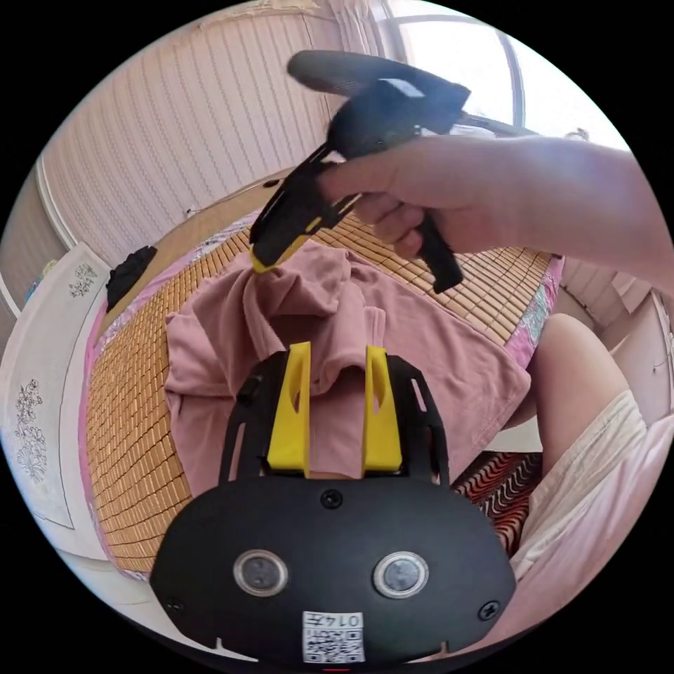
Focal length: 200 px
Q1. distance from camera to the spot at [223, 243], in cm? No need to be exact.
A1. 65 cm.

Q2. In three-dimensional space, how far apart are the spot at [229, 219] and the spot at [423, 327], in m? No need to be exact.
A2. 1.08 m.

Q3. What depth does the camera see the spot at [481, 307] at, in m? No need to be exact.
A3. 0.33 m.

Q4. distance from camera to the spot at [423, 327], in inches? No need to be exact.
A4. 12 in.

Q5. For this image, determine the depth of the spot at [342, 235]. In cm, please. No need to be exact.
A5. 53 cm.

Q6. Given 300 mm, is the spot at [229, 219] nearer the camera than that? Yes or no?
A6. No.

